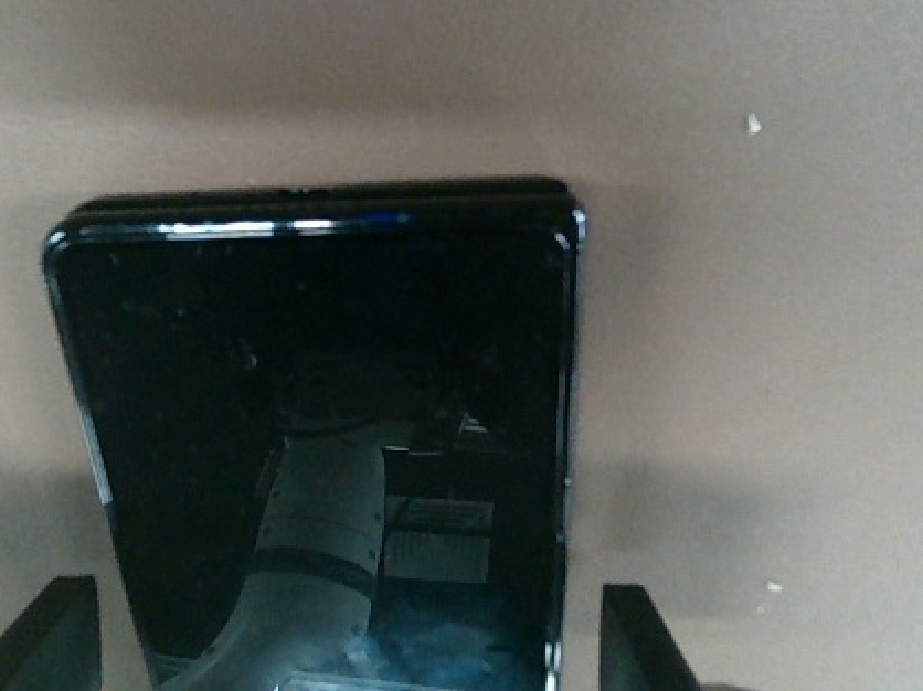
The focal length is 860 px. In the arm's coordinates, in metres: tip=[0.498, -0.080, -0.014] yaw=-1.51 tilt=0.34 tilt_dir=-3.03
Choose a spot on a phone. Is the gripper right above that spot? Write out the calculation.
Phone: pixel (323, 376)
Going straight down, the gripper lands at: (357, 603)
Gap right in the picture ≈ -0.002 m
Gap up in the picture ≈ 0.063 m
Picture right, in the arm's axes = (cos(yaw), sin(yaw)) = (cos(-1.51), sin(-1.51)) = (0.061, -0.998)
Picture up, in the arm's axes = (-sin(yaw), cos(yaw)) = (0.998, 0.061)
Move = gap right × picture right + gap up × picture up = -0.002 × (0.061, -0.998) + 0.063 × (0.998, 0.061) = (0.063, 0.006) m
Target = tip + move = (0.498, -0.080) + (0.063, 0.006) = (0.561, -0.074) m
Length of the move = √(0.063² + 0.006²) = 0.063 m
Lined up (within 0.02 m)? 0.063 ≥ 0.02, so no
